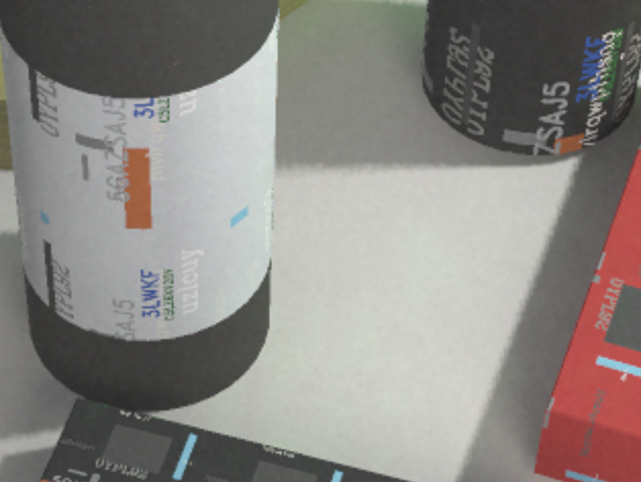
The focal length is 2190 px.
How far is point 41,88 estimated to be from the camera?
2.183 feet

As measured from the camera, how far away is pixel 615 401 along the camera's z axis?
735 millimetres

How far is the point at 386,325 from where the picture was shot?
0.80 m

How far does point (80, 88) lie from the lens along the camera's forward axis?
0.66m
